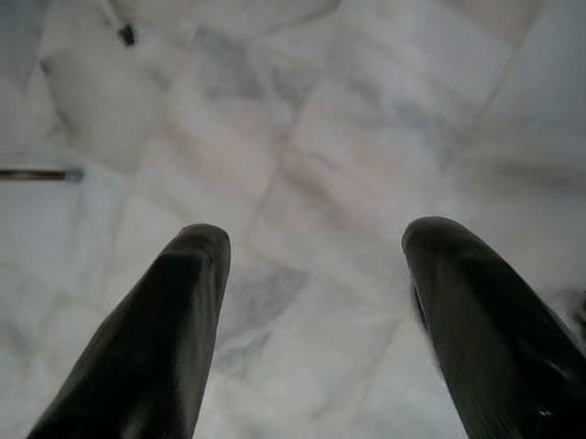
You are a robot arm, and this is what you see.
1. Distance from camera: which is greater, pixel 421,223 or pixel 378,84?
Pixel 378,84 is the more distant one.
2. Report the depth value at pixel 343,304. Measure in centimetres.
Close to 68.0 centimeters.
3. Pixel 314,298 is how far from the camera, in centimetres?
About 69.0 centimeters from the camera.
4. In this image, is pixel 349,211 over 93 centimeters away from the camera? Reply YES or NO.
NO.
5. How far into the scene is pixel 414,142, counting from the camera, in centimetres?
Roughly 65.1 centimeters.
